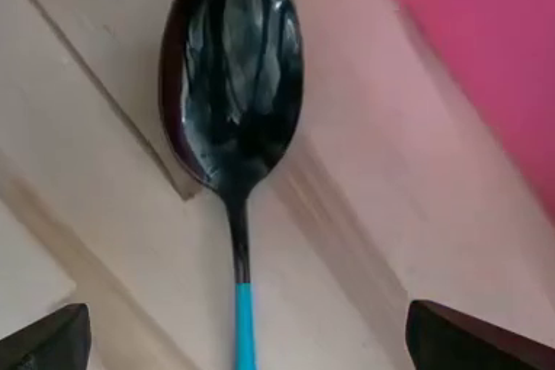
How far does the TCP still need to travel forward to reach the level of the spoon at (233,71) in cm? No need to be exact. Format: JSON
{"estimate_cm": 4}

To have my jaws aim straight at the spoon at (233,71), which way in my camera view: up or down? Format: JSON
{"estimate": "up"}

